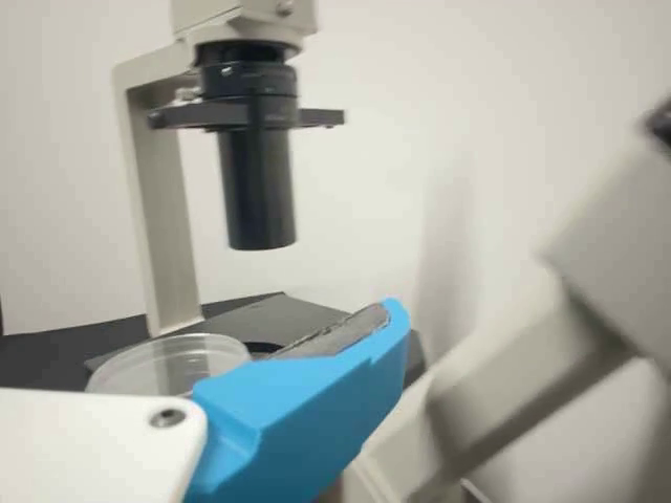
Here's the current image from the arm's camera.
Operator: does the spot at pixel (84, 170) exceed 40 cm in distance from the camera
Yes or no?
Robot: Yes
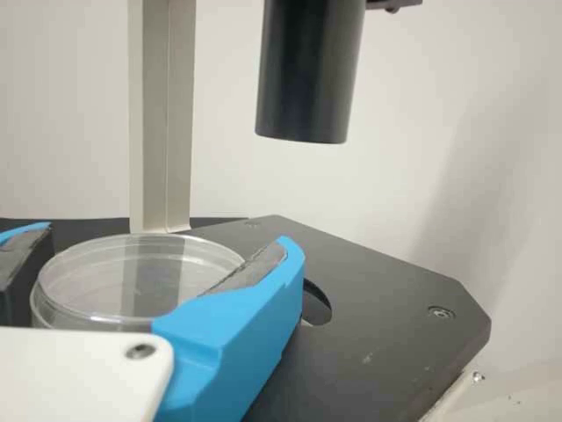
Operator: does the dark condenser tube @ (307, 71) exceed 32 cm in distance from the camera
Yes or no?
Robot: No
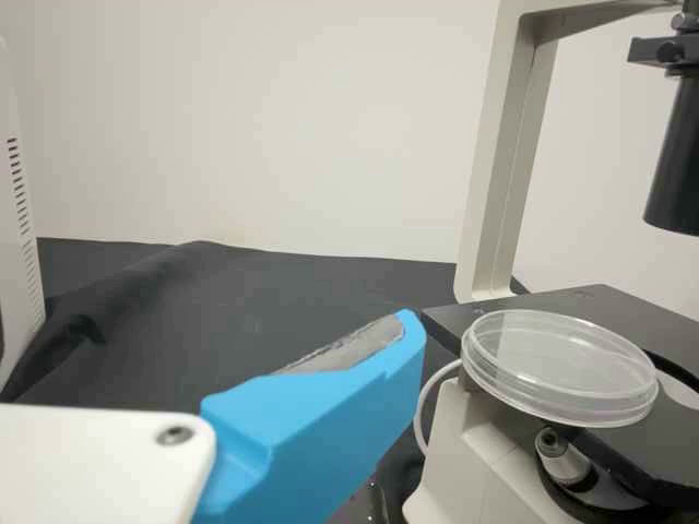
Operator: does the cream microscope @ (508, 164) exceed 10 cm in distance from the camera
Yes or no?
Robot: Yes
